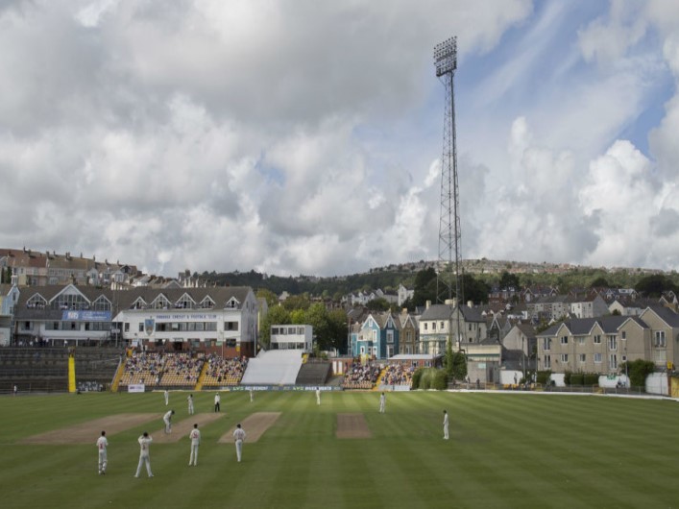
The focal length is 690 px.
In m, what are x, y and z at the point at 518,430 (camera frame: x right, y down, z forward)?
(9.98, 9.85, 38.30)

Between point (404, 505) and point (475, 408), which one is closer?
point (404, 505)

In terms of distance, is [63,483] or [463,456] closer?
[63,483]

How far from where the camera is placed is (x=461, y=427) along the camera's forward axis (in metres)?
39.6

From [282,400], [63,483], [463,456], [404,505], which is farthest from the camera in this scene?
[282,400]

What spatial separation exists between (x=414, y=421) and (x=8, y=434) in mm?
23780

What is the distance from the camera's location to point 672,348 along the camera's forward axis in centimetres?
7604

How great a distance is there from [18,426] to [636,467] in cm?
3519

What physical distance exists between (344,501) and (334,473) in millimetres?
4599

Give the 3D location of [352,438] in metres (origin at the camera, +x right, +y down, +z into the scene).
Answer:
(0.69, 9.48, 35.31)

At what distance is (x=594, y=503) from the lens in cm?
2070

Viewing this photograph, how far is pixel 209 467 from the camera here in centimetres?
2703

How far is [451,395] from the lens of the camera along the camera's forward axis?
68.2 m

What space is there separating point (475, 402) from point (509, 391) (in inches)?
677

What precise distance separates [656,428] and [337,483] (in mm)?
23759

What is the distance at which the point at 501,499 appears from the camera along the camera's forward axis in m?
21.2

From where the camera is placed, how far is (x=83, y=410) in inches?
2130

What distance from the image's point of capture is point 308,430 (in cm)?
3881

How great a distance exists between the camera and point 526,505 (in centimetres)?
2045

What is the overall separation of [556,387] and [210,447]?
51069 mm

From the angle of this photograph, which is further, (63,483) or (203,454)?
(203,454)

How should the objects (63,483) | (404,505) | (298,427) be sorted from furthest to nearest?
(298,427) → (63,483) → (404,505)

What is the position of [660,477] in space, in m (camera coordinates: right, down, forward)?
(11.49, 8.00, 24.55)
